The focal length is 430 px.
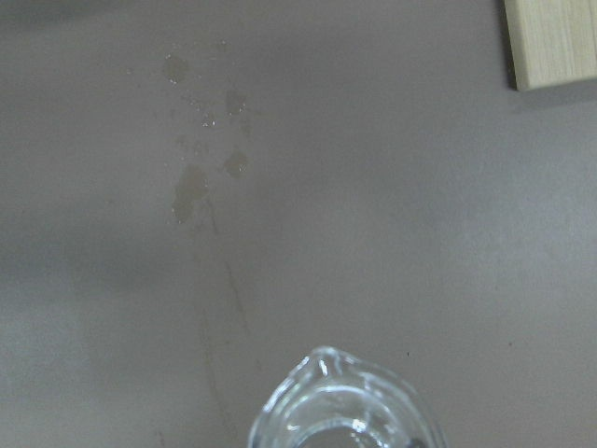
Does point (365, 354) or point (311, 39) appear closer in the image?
point (311, 39)

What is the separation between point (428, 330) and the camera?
0.395 m

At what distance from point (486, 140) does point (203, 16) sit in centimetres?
26.6

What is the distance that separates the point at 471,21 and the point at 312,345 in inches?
12.48

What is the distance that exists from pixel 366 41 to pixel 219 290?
0.251 metres

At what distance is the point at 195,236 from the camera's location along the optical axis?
37.6cm

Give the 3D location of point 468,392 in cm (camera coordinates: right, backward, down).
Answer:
(15.8, -40.2, 15.8)

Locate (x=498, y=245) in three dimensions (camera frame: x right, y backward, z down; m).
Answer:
(0.181, -0.392, 0.021)

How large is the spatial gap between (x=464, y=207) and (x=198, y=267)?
242mm

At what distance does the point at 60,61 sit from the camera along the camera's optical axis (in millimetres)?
357

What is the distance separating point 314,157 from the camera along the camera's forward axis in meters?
0.376

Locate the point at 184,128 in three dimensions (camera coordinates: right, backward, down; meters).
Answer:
(-0.098, -0.368, -0.080)

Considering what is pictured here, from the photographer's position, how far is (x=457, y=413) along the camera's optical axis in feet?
1.321

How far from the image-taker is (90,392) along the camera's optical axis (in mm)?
382

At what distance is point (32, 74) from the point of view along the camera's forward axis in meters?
0.357

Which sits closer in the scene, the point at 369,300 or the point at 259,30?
the point at 259,30

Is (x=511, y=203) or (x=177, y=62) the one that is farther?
(x=511, y=203)

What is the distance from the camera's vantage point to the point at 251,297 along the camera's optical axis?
383 millimetres

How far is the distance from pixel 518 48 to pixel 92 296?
42.3 cm

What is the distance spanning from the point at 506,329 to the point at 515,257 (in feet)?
0.221

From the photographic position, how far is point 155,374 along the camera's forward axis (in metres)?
0.384
